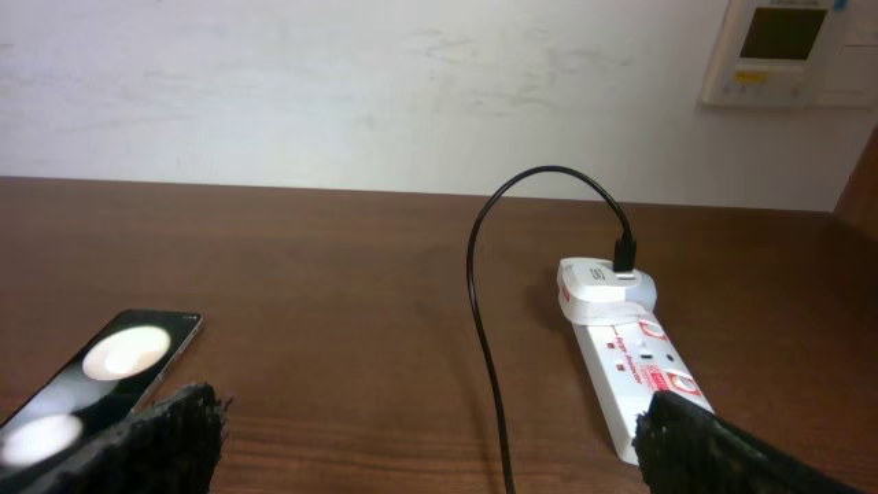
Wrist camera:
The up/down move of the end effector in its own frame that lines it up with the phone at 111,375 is 5.5in down.
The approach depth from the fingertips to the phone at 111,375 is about 6.8in.
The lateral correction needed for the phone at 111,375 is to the left.
